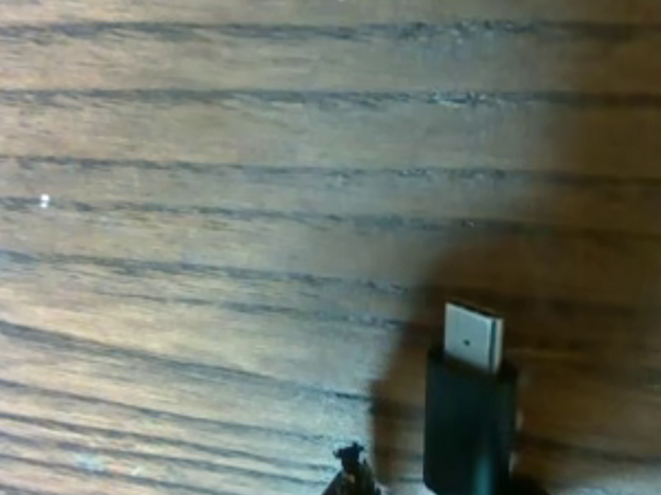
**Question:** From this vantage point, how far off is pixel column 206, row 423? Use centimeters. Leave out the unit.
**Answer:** 11.0

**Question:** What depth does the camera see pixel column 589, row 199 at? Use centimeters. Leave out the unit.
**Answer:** 8.0

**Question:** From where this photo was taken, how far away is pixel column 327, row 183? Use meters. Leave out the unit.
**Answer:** 0.090

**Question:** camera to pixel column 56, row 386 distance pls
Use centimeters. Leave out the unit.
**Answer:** 11.6

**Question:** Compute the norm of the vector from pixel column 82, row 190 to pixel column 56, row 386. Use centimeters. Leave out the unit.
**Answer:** 3.3

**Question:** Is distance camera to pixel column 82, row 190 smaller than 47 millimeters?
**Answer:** nope

